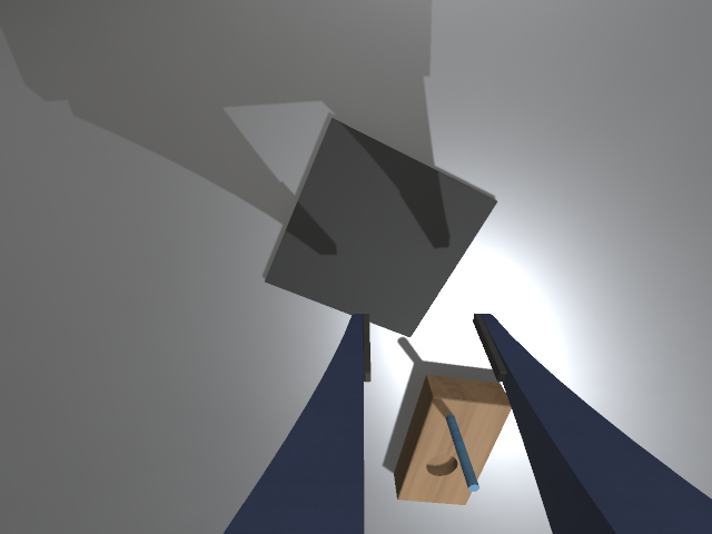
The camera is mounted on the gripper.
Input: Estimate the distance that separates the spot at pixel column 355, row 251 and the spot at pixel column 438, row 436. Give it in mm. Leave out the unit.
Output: 109
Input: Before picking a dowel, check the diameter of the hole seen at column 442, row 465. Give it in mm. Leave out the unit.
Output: 17
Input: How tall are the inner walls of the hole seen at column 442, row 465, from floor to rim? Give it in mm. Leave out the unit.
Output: 5
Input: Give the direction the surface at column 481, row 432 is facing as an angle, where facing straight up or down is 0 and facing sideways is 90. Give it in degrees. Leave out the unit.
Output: 0
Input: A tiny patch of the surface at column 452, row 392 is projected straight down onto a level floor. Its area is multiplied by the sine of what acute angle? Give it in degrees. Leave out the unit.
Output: 0
